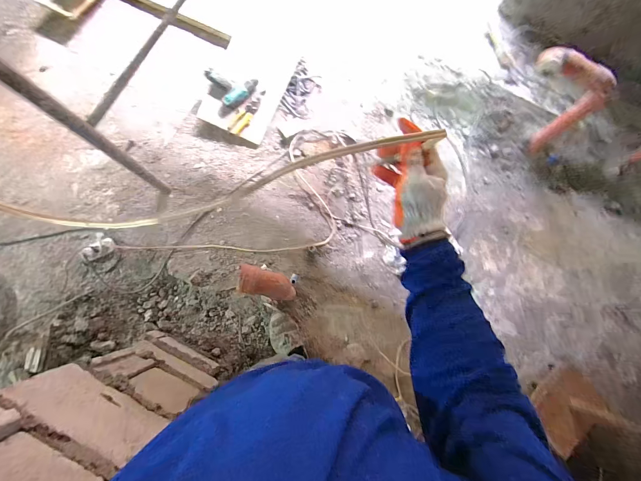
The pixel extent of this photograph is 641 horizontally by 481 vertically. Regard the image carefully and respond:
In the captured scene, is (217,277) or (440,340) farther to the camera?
(217,277)

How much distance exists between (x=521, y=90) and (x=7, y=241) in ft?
7.491

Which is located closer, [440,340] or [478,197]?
[440,340]

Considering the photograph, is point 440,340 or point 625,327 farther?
point 625,327

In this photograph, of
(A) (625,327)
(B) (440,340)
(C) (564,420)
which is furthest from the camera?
(A) (625,327)

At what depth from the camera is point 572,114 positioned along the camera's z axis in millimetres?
1220

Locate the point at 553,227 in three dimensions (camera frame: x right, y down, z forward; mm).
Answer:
(1099, -62, 1449)

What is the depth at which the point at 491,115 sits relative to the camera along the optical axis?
1446 mm

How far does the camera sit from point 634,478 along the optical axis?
3.906 ft

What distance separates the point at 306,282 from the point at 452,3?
156.1cm

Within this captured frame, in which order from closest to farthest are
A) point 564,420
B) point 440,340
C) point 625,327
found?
point 440,340, point 564,420, point 625,327

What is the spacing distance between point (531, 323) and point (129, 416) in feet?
5.055

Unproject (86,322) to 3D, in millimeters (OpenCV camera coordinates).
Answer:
(-890, 311, 1166)

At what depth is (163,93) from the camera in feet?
4.662

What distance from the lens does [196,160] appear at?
51.89 inches

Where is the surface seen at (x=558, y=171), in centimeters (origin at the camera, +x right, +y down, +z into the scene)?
(113.3, -32.9, 146.0)

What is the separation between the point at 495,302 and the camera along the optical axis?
4.578 feet

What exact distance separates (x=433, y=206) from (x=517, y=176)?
1.369 m

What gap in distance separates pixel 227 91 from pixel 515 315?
5.240ft

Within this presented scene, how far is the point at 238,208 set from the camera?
1.284 m

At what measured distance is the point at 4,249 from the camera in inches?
47.85

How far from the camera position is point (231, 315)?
1273mm

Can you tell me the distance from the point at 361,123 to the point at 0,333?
64.56 inches
